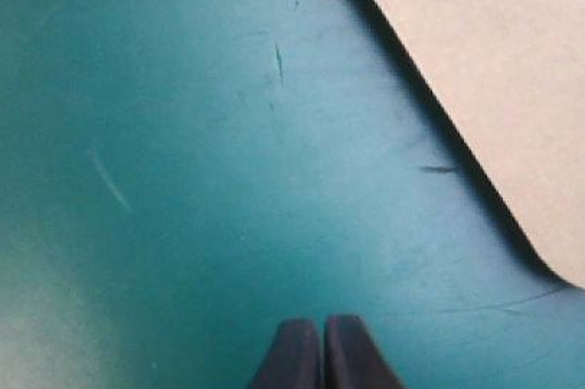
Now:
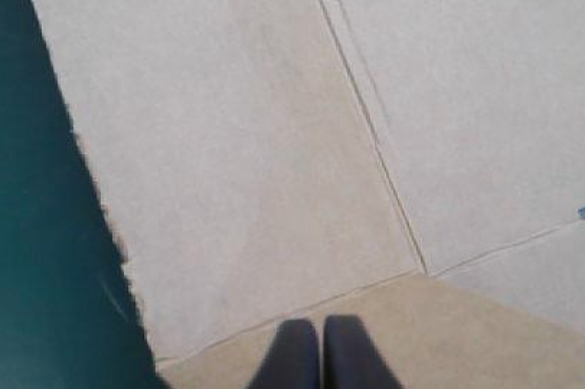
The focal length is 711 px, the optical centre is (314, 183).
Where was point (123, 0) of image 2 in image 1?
out of view
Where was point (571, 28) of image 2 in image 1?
out of view
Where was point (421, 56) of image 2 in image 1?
out of view
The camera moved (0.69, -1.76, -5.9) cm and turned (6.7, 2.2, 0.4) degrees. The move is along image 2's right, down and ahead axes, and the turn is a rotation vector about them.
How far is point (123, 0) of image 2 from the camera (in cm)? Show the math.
Match in image 1: out of view, so can't triangulate
Depth: about 25.9 cm
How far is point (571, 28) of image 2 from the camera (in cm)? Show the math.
Match in image 1: out of view, so can't triangulate
Depth: about 26.5 cm
